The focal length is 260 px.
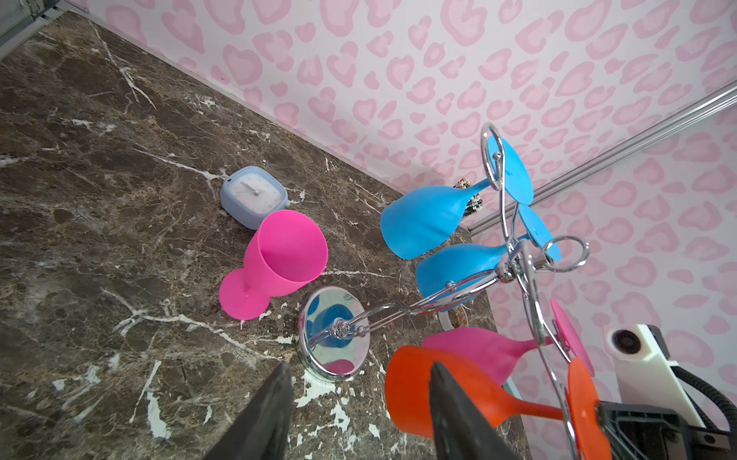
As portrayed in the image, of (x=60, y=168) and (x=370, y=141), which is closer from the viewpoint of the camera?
(x=60, y=168)

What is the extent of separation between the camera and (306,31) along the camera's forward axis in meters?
0.480

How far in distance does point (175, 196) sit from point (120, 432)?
274mm

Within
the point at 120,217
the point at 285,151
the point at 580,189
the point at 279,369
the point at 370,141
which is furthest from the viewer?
the point at 580,189

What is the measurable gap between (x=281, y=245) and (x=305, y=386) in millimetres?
212

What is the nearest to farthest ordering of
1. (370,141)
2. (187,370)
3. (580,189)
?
(187,370)
(370,141)
(580,189)

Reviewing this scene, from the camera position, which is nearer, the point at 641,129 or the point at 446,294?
the point at 446,294

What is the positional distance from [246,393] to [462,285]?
0.303 m

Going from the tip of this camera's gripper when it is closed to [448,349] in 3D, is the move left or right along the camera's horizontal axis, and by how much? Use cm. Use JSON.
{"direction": "right", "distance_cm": 11.2}

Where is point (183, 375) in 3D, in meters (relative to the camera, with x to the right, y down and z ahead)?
(-0.209, 0.163, 0.309)

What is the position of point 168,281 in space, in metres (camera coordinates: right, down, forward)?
(-0.249, 0.064, 0.338)

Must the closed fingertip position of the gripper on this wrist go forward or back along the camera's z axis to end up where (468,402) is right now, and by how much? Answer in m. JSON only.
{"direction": "back", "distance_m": 0.022}

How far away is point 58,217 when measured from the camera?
0.300 metres

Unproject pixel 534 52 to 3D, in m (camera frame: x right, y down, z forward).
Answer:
(0.361, -0.341, 0.529)

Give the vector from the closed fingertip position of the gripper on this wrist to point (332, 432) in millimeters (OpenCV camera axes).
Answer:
(-38, 231, 290)

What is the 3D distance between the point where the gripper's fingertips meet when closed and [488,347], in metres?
0.263

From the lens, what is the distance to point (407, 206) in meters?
0.333

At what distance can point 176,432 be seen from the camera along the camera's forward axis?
28.5 cm

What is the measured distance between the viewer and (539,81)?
0.577 metres

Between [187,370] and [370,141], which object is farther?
[370,141]

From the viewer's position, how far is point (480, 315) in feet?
2.535

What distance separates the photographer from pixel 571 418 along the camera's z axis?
173 millimetres

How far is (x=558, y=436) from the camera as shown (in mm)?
677

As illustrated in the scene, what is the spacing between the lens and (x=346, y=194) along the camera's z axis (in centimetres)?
63.3

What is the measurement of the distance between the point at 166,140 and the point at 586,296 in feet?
3.393

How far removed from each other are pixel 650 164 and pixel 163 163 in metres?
1.108

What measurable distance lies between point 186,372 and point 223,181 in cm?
25.0
